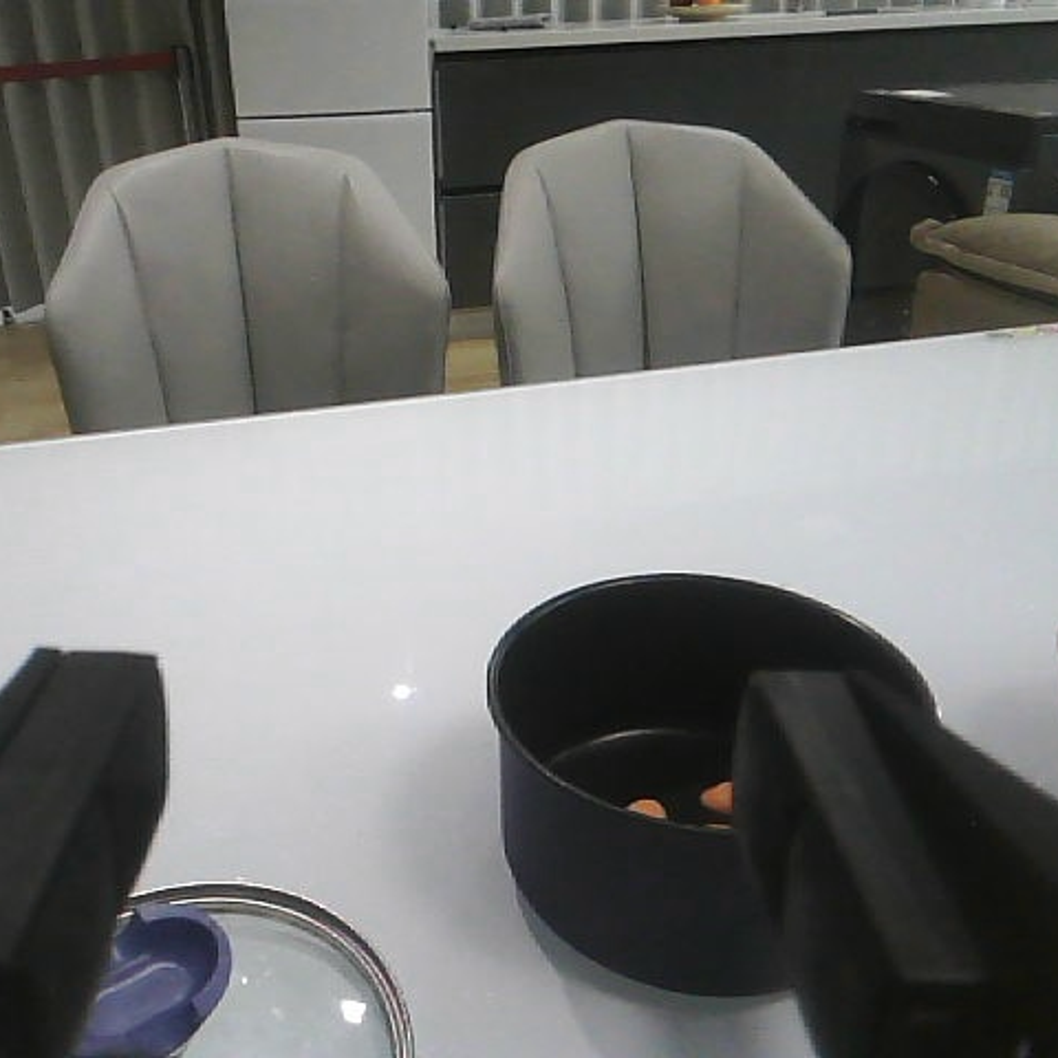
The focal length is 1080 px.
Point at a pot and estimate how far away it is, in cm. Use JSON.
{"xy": [616, 684], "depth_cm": 51.4}
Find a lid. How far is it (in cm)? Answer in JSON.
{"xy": [254, 997], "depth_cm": 40.4}
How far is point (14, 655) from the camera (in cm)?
62.1
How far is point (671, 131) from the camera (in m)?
1.485
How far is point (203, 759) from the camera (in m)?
0.529
